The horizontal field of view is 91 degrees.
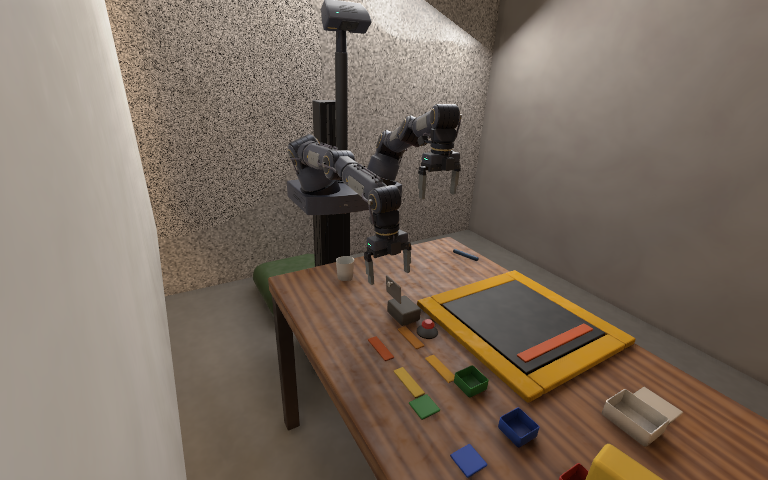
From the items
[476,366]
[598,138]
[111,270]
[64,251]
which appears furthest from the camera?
[598,138]

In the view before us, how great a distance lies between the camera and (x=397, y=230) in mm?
1030

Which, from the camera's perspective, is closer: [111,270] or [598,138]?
[111,270]

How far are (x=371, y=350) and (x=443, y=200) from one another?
2.56 meters

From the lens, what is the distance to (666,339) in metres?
2.30

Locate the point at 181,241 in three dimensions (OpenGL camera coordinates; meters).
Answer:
(-1.293, -0.010, -2.434)

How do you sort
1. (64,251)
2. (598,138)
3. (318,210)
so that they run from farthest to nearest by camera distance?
(598,138) > (318,210) > (64,251)

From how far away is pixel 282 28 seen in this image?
227.0 centimetres

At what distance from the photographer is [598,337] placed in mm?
1139

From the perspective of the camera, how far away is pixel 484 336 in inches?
42.80

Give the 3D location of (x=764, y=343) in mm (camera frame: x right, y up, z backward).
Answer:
(1955, -532, -1959)

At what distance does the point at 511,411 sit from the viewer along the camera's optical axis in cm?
84.2

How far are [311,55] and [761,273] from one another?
275.5 cm

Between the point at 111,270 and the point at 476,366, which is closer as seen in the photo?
the point at 111,270

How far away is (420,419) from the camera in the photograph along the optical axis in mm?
850

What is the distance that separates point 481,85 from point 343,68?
6.551 feet

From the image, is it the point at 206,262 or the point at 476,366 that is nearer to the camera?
the point at 476,366

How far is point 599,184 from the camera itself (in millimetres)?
2550

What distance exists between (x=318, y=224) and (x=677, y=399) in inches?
59.31

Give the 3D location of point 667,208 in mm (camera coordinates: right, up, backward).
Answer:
(1657, 184, -2228)

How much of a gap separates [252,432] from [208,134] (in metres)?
1.67

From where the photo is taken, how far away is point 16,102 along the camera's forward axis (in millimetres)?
212

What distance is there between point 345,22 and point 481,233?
8.356ft
